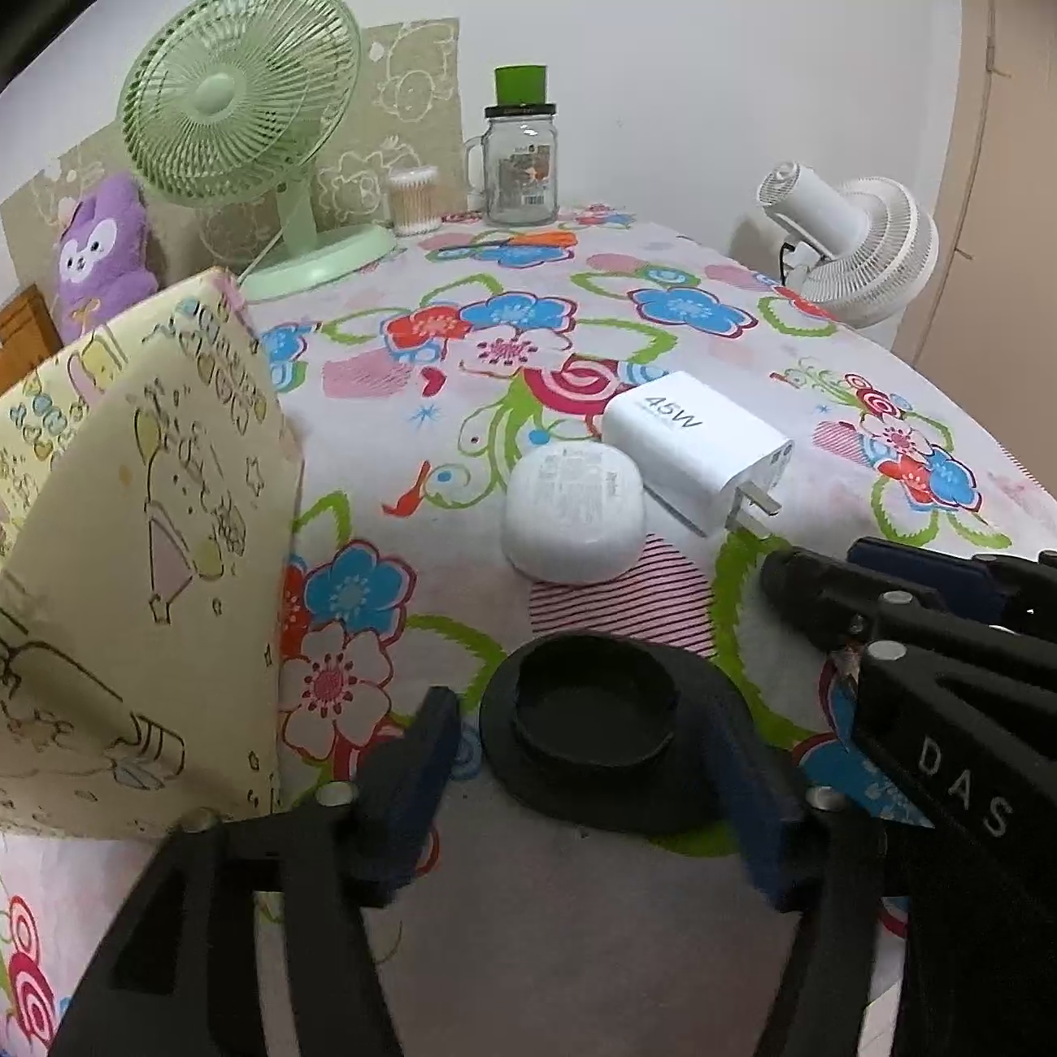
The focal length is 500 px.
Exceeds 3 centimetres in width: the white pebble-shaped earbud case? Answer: Yes
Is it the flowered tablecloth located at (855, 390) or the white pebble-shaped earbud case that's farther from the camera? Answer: The flowered tablecloth
